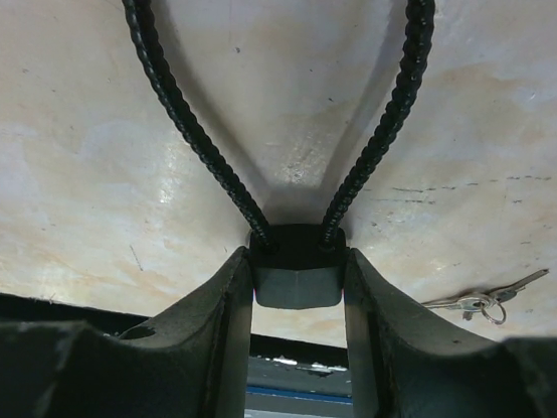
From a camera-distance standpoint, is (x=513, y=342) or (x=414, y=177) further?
(x=414, y=177)

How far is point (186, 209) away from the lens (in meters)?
0.137

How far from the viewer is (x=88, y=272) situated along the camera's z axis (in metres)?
0.175

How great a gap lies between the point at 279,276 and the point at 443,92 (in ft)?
0.247

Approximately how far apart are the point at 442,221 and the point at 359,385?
0.064m

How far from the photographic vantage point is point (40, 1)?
84 millimetres

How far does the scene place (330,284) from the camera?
0.445 feet

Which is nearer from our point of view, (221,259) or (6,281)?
(221,259)

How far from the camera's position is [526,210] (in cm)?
13.1

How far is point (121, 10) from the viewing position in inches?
3.34

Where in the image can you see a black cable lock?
[298, 241]

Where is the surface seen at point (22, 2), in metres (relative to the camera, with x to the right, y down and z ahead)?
(-0.054, -0.043, 0.085)

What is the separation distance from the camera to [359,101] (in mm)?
100

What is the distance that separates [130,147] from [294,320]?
0.132 metres

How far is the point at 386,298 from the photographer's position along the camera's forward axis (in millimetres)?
94

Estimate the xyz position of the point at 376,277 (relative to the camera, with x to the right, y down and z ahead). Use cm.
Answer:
(2.8, 2.0, 11.1)

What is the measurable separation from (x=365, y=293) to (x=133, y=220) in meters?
0.088

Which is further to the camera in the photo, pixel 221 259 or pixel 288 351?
pixel 288 351
